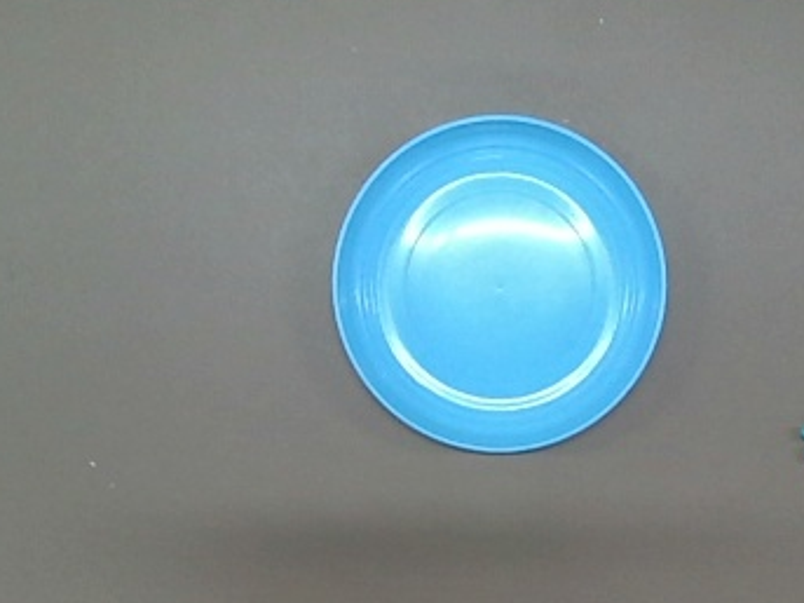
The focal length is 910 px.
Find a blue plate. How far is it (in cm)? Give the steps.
Location: (500, 256)
Edges: (499, 116), (499, 451)
Size in pixels = 451 - 116 = 335 px
Actual size ≈ 19.8 cm
Depth = focal length × actual size / size in pixels = 910 × 19.8 / 335 = 53.8 cm
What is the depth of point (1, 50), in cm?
54.2
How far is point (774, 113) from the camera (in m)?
0.554
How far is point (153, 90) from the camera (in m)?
0.546
